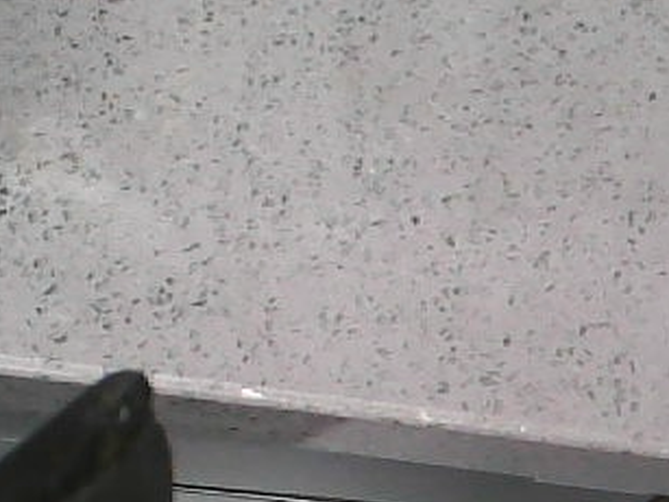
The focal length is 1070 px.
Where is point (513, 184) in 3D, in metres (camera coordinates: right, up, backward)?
(0.045, 0.016, -0.266)

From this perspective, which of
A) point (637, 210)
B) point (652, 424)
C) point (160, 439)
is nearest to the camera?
point (160, 439)

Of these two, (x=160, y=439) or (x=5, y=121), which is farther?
(x=5, y=121)

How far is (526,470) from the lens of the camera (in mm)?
259

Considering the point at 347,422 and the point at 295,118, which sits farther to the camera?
the point at 295,118

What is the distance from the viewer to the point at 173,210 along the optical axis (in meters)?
0.264

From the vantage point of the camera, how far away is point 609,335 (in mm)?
250

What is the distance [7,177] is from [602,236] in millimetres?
144

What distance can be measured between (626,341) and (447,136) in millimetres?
68

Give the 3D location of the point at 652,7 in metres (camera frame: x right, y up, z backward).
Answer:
(0.088, 0.067, -0.287)

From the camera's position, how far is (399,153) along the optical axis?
0.270 meters

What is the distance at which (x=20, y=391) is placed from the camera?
10.22 inches

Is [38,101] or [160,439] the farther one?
[38,101]

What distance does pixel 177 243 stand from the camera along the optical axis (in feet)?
0.857

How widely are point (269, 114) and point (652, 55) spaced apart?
0.104 m

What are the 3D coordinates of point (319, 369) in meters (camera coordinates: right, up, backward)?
(-0.003, -0.027, -0.249)

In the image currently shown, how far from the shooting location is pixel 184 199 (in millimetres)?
265

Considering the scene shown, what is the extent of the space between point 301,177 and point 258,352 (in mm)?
45

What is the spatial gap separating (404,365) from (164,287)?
58 millimetres

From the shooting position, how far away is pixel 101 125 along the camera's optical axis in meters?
0.274

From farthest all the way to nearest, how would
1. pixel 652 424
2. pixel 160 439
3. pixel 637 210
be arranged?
pixel 637 210 → pixel 652 424 → pixel 160 439

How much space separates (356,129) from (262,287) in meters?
0.047

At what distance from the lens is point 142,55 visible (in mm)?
282
